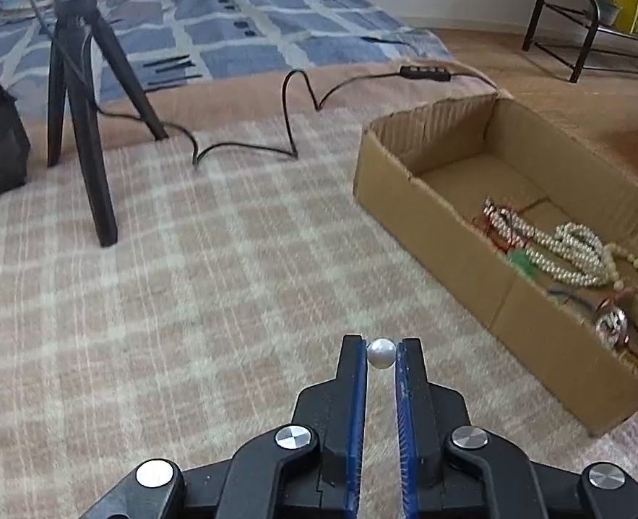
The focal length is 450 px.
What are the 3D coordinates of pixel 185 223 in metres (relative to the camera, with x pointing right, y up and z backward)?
(-0.097, 0.025, -0.311)

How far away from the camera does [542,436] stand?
0.699ft

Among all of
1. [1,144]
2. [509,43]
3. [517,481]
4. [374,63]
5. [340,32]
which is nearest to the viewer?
[517,481]

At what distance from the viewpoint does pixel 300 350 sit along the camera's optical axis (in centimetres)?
24.8

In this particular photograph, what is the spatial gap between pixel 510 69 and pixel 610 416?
63.14 inches

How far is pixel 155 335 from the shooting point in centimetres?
24.7

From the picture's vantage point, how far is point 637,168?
1066 millimetres

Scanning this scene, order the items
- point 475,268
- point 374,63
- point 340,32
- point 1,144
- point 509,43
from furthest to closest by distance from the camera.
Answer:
point 509,43, point 340,32, point 374,63, point 1,144, point 475,268

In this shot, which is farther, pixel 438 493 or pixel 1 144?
pixel 1 144

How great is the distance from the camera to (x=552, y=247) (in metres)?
0.307

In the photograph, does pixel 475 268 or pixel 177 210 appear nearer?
pixel 475 268

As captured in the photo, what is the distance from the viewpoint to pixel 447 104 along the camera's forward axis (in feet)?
1.109

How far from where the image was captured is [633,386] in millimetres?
174

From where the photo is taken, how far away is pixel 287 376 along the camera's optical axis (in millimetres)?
236

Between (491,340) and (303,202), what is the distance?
170mm

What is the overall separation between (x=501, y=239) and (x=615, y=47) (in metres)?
2.519

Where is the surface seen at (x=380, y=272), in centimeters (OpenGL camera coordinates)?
(4.0, -0.8, -29.2)

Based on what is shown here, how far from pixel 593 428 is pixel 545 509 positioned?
0.666 feet

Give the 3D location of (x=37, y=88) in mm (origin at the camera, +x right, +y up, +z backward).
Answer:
(-381, 215, -473)

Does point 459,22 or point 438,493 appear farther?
point 459,22

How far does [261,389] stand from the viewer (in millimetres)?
231

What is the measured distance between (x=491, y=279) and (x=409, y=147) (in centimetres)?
14.9

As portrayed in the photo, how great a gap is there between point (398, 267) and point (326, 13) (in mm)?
655
